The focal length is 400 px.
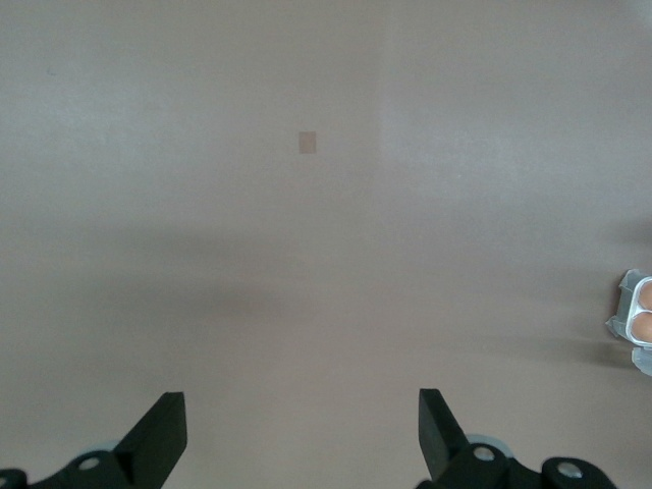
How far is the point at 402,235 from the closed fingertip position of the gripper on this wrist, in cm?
43.1

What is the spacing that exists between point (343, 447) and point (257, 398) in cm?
15.8

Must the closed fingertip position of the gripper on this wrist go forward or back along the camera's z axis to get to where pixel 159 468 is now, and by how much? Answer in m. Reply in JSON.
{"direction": "back", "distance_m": 0.035}

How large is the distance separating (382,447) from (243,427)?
0.22m

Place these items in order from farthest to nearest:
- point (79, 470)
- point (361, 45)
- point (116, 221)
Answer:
point (116, 221) → point (361, 45) → point (79, 470)

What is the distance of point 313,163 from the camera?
0.56m

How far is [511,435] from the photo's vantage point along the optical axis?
2.011 ft

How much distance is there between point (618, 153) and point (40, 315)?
88.3cm

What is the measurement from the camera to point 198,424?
0.62m

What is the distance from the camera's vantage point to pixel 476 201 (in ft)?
1.84

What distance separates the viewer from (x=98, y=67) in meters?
0.55

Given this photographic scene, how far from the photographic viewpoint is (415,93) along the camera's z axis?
54.1 centimetres

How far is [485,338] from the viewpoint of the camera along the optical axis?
59.1cm

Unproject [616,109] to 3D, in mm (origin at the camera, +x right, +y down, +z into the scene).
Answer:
(396, -192, 538)

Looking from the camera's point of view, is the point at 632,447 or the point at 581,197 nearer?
the point at 581,197

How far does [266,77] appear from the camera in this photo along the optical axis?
1.781 feet

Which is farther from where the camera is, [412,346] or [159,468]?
[412,346]

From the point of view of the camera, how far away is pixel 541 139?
21.53 inches

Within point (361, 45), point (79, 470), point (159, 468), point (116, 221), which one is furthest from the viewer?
point (116, 221)

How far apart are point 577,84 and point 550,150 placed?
0.305 feet

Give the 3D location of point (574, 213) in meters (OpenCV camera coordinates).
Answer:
(0.351, -0.051, 0.561)

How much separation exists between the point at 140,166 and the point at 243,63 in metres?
0.21

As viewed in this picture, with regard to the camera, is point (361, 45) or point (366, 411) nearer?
point (361, 45)

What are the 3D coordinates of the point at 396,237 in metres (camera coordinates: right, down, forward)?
(0.098, -0.016, 0.572)

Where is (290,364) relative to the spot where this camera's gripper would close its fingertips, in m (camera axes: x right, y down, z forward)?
(-0.048, 0.114, 0.440)

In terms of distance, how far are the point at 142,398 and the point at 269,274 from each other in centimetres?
28.9

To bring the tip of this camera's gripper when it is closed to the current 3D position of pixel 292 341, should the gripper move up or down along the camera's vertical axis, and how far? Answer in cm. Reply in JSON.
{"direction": "down", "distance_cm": 7.8}
